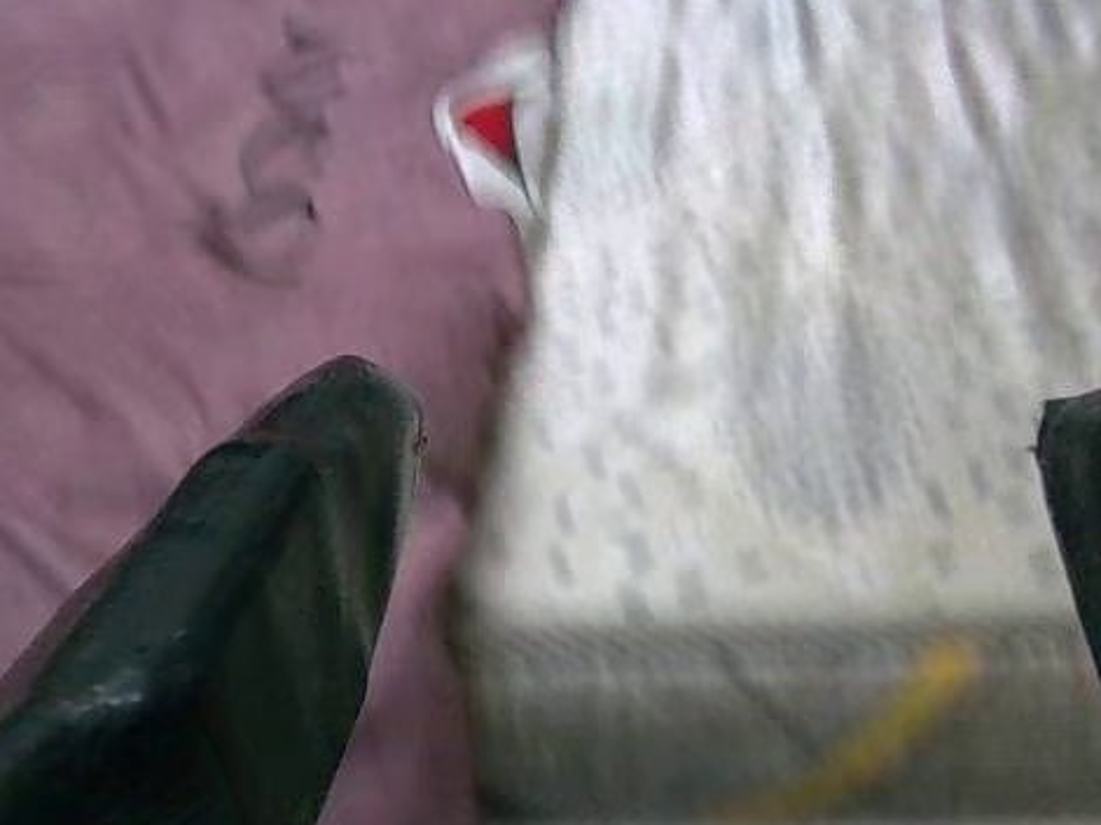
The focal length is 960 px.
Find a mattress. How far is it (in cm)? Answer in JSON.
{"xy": [973, 125], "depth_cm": 42.3}
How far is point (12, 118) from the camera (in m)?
0.419
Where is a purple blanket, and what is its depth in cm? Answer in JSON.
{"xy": [183, 195], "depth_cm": 36.6}
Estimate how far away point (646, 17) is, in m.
0.512
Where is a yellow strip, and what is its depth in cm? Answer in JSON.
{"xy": [938, 681], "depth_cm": 25.1}
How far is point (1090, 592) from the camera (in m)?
0.093
